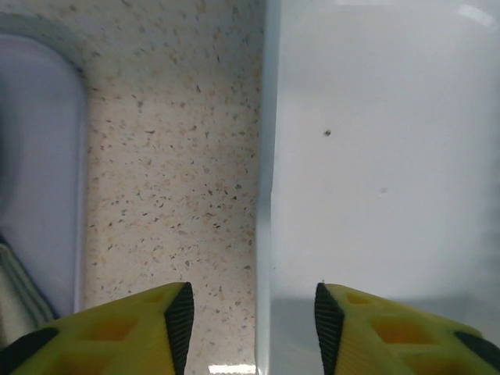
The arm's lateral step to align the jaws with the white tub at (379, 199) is 75 mm to the right.
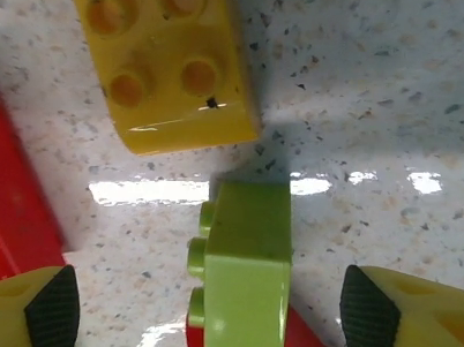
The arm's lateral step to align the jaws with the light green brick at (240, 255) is 7 mm to the right.
